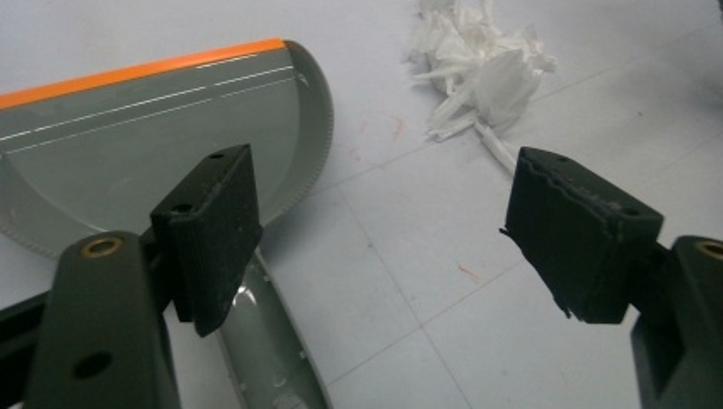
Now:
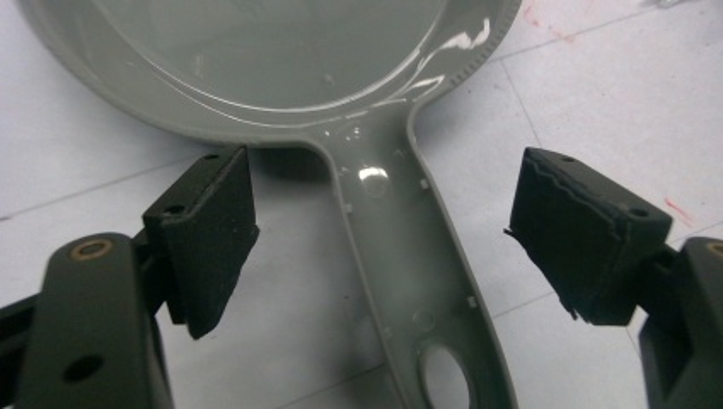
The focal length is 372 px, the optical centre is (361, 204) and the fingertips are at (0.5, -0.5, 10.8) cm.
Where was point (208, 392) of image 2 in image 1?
out of view
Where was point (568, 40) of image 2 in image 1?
[381, 167]
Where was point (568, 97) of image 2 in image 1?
[385, 205]
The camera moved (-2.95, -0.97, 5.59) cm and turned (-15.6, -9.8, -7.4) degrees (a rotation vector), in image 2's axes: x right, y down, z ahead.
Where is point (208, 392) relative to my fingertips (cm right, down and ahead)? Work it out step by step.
Same point in image 1: out of view, so can't triangulate
Depth by eye ≈ 12.0 cm
Right of the camera = (x - centre x) × depth / focal length = (208 - 361) × 12.0 / 372 = -4.9 cm
Down from the camera = (y - centre y) × depth / focal length = (392 - 204) × 12.0 / 372 = 6.1 cm
Offset = (right, down, depth) - fingertips = (-4.9, 6.1, 12.0) - (0.5, -0.5, 10.8) = (-5.4, 6.6, 1.2) cm
Would closing now pinch that exact spot? no
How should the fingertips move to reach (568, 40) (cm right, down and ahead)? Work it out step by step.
Same point in image 1: (381, 167)
Lens distortion: small
Corrected for the turn = (381, 167) rotated by (15.6, 9.8, 7.4) degrees = (462, 64)
Shift in x = 462 - 568 = -106 px
Pixels from centre = 462 - 361 = 101 px
Depth = (focal length × move right - pixels from centre × move ahead) / shift = (372 × (-2.95) - 101 × 5.59) / (-106) = (-1097.4 - 564.59) / (-106) = -1661.99 / (-106) = 15.7 cm
Right of the camera ≈ 8.8 cm
Down from the camera ≈ -7.1 cm
Offset = (right, down, depth) - fingertips = (8.8, -7.1, 15.7) - (0.5, -0.5, 10.8) = (8.3, -6.6, 4.9) cm
Would closing now pinch that exact spot? no
